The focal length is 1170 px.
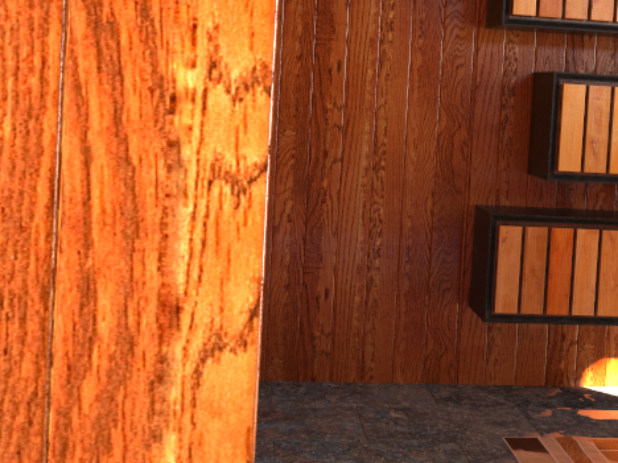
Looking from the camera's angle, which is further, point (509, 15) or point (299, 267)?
point (299, 267)

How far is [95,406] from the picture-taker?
3.00ft

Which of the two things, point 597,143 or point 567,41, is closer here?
point 597,143

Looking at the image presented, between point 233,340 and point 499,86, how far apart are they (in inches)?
141

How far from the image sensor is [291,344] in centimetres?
443

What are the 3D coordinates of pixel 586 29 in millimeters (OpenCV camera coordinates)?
(979, -712, 4029)

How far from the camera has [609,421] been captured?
159 inches

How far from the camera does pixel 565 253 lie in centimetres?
411

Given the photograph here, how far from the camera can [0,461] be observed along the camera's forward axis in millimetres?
913

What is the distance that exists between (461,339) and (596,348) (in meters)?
0.53

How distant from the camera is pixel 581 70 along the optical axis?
14.3ft

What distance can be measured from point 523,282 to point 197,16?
11.0ft

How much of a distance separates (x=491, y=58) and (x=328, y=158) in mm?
721

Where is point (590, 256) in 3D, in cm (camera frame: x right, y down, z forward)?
(100, 9, 412)

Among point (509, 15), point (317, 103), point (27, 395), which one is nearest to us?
point (27, 395)

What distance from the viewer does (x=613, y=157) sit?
13.4ft

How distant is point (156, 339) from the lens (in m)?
0.91

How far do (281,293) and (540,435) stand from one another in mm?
1116

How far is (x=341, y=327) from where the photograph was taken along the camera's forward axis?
14.5 ft

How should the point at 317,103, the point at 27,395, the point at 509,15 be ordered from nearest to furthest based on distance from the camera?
the point at 27,395
the point at 509,15
the point at 317,103

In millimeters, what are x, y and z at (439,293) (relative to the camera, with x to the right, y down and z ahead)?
(492, 235, 4432)

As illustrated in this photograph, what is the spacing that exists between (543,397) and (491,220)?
72 cm

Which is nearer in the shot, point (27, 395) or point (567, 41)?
point (27, 395)
